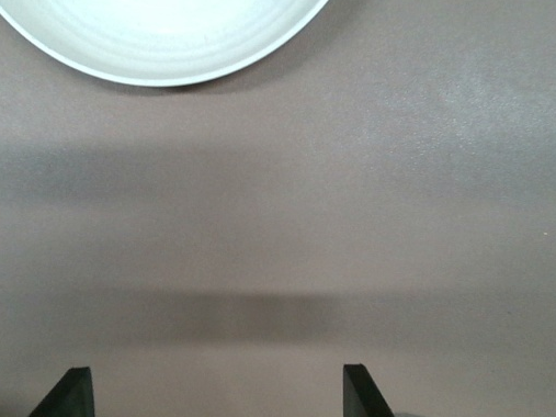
Q: In the gripper's camera frame: up or down to point at the cream plate located at (158, 18)? Reply in plain English.
A: Move the hand up.
